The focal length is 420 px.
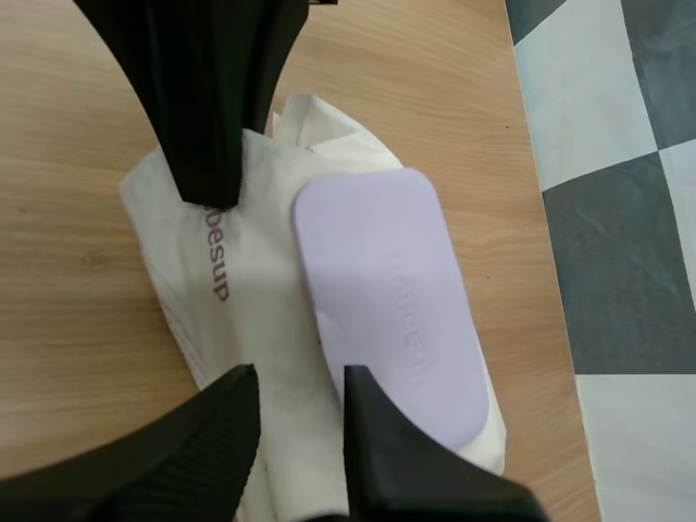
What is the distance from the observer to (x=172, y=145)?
0.141 m

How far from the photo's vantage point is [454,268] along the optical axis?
18.7 cm

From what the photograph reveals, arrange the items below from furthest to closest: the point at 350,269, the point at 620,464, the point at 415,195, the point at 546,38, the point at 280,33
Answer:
the point at 546,38 > the point at 620,464 > the point at 415,195 > the point at 350,269 > the point at 280,33

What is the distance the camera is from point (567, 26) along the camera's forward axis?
13.81 inches

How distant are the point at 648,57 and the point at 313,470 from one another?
0.354 m

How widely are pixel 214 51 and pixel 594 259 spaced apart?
323 mm

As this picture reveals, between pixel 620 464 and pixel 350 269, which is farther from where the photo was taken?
pixel 620 464

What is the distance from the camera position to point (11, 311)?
0.544ft

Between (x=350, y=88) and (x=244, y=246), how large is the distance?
175 millimetres

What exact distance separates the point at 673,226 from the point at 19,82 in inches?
15.24

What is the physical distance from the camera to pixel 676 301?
286 mm

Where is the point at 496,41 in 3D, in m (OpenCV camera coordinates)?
(0.134, -0.206, 0.385)

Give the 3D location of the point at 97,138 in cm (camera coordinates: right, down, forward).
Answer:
(-11.8, -5.9, 19.4)

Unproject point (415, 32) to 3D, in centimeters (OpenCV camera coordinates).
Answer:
(5.2, -18.4, 33.0)

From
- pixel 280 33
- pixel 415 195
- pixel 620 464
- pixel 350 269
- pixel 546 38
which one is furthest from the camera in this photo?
pixel 546 38

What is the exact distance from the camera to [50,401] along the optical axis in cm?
16.6

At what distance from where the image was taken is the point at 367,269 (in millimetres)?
161

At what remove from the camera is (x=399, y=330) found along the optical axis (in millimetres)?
163

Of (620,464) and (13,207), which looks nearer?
(13,207)

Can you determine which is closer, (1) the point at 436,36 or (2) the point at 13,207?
(2) the point at 13,207

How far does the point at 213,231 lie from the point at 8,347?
94mm

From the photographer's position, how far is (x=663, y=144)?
29.4 centimetres

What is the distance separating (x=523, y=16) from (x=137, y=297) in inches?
16.00
